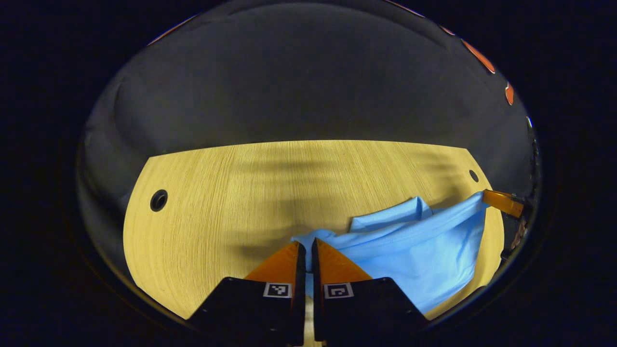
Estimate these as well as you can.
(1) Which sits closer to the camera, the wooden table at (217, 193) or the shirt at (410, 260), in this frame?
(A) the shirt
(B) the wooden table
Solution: A
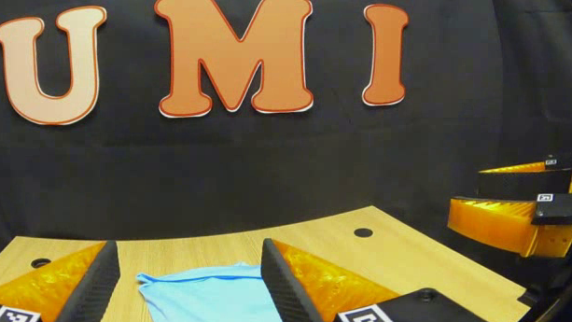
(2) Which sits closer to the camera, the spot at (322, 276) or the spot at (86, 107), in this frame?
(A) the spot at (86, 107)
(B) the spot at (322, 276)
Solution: B
